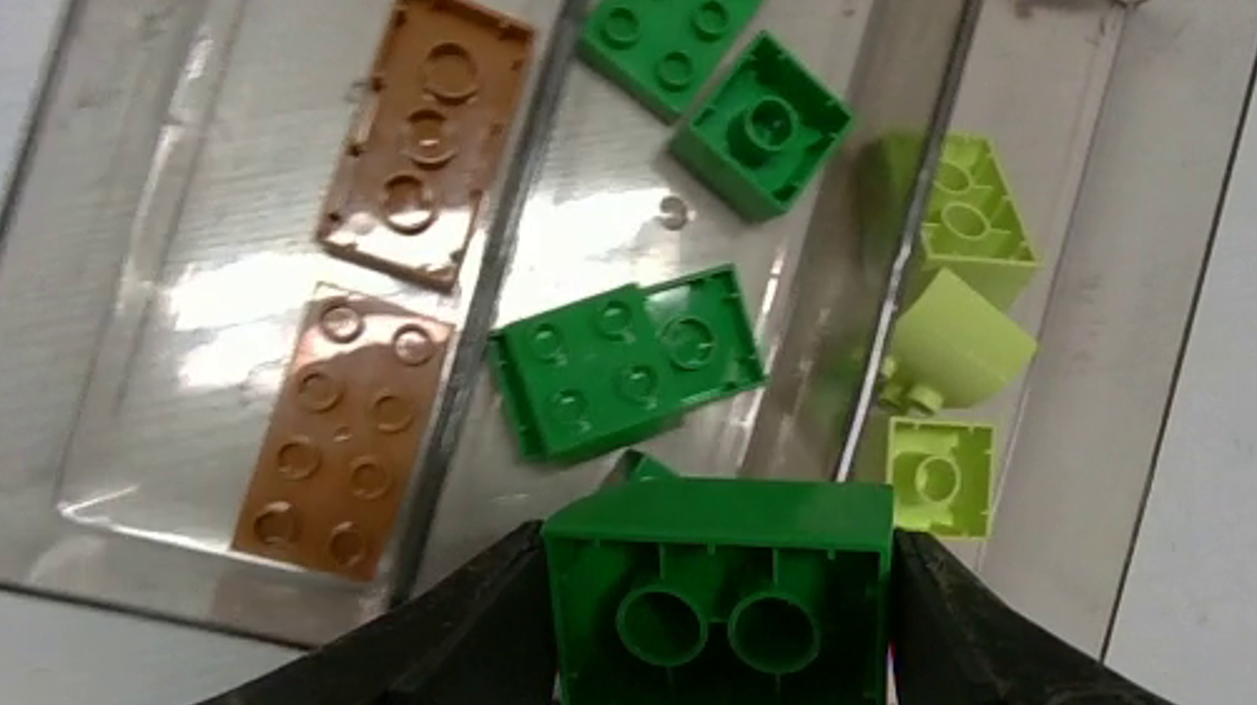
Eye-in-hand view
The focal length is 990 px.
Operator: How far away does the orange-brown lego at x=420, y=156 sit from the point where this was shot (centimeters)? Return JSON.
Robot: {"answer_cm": 22.4}
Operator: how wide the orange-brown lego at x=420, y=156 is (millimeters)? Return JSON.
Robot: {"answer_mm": 32}
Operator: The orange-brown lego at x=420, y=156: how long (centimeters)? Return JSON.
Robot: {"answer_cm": 6.5}
